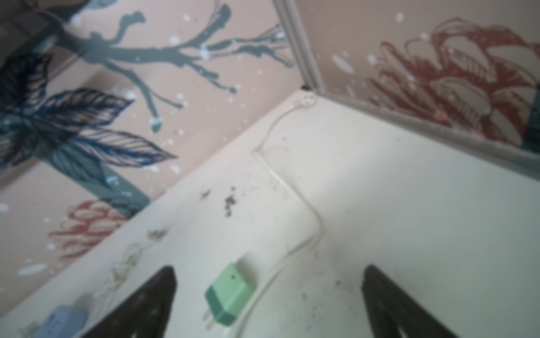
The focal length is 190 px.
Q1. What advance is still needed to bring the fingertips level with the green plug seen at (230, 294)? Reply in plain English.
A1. That'd be 0.065 metres.

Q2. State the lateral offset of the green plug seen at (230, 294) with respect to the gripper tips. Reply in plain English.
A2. Something like 0.041 metres to the left.

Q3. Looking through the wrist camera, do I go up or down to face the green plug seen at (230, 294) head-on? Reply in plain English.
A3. In the picture, down.

